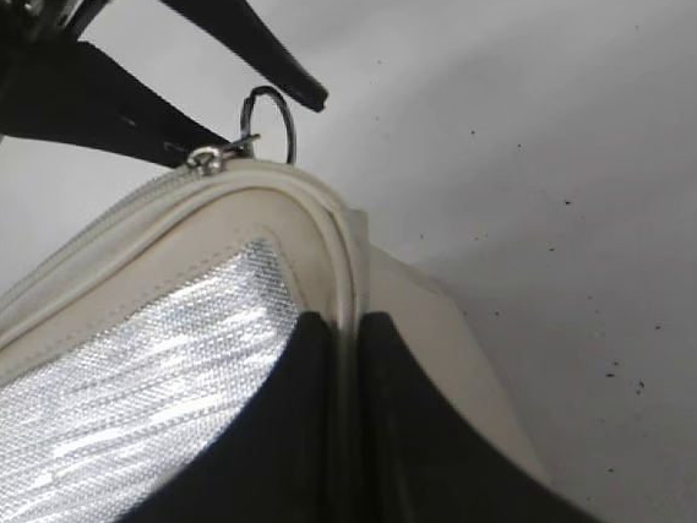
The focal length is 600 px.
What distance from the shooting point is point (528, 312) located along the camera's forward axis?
7.31 inches

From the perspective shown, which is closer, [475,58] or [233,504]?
[233,504]

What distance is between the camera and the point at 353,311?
0.115 metres

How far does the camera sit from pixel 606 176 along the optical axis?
185 mm

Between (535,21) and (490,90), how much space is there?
0.028 metres

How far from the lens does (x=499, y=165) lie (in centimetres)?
20.0

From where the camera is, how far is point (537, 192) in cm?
19.3

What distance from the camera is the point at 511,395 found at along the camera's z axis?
18.3cm

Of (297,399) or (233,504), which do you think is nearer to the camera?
(233,504)

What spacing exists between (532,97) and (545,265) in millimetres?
58

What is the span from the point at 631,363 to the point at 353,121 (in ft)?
0.415

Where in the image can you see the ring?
(271, 119)

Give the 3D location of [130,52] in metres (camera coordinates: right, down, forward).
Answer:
(-0.106, -0.102, 0.292)

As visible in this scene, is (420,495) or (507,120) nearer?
(420,495)

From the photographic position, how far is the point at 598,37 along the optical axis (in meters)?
0.196

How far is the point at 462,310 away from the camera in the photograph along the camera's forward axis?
0.639ft

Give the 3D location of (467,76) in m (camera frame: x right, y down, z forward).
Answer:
(0.042, -0.066, 0.212)
